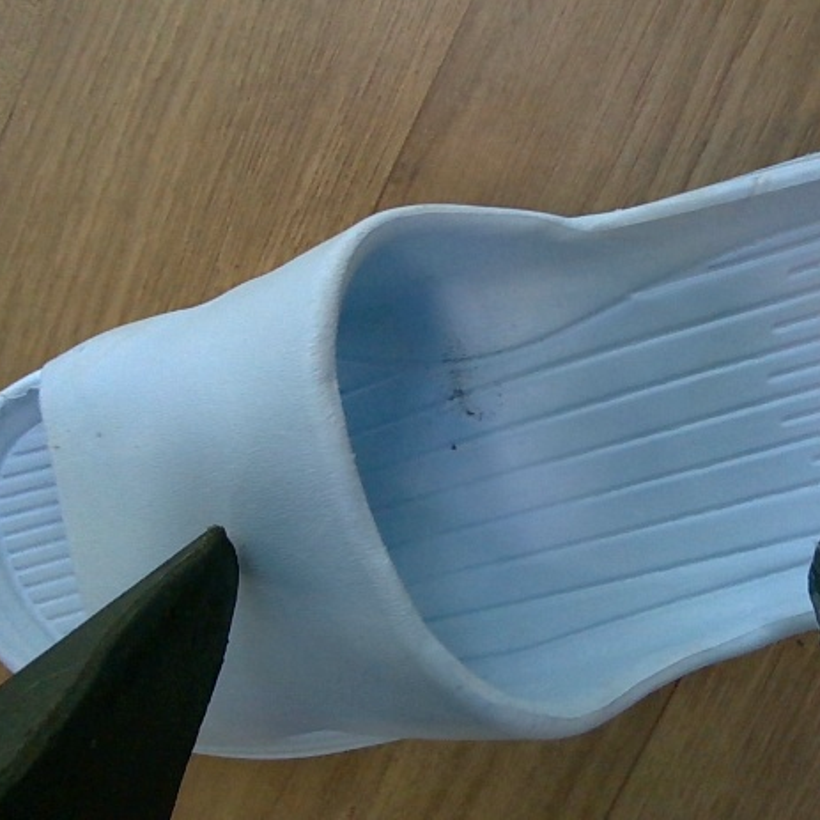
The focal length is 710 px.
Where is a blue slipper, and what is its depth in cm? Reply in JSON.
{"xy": [595, 447], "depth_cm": 13.9}
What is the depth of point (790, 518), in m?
0.131
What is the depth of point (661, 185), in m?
0.148
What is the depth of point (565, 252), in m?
0.133
